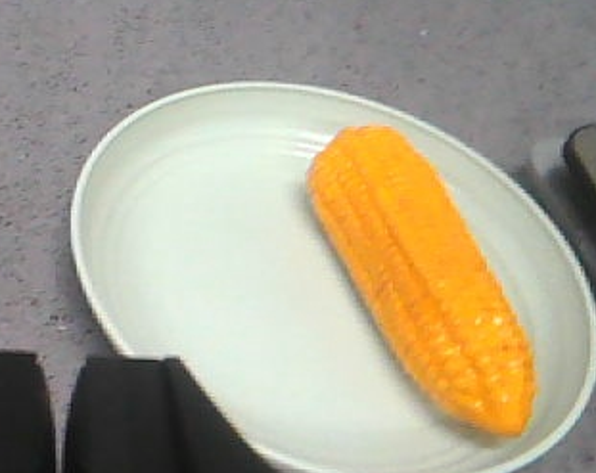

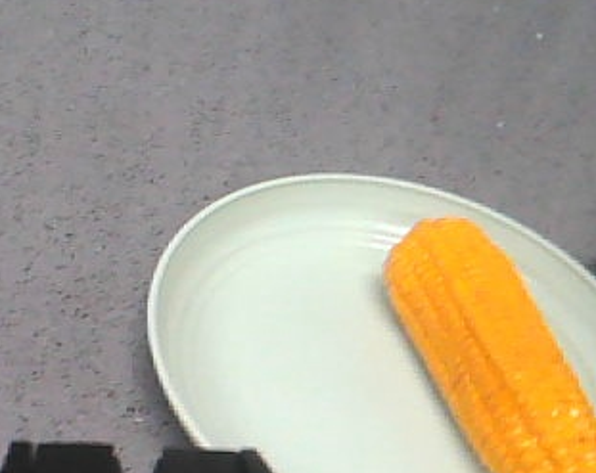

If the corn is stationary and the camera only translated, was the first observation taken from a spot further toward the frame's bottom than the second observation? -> yes
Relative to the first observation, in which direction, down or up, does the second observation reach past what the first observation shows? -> up
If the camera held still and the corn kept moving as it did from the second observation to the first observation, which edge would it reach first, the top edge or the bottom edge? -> the top edge
